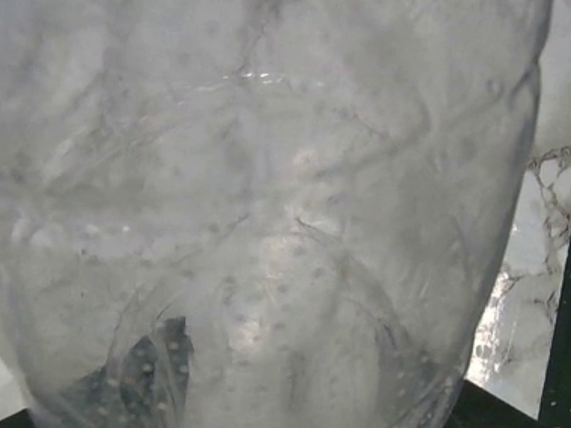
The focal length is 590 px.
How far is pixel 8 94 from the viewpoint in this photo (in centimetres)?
34.1

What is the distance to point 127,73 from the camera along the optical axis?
350 mm

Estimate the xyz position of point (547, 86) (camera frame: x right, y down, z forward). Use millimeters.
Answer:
(152, -73, 340)

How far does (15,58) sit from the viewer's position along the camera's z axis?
0.35m

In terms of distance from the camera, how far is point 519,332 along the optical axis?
0.28 meters

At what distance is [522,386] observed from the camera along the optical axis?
267 mm

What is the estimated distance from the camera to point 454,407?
0.09 meters

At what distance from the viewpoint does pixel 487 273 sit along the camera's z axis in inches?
11.50

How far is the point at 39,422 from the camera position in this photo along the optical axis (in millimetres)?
85

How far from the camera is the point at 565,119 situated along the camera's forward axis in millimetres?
330
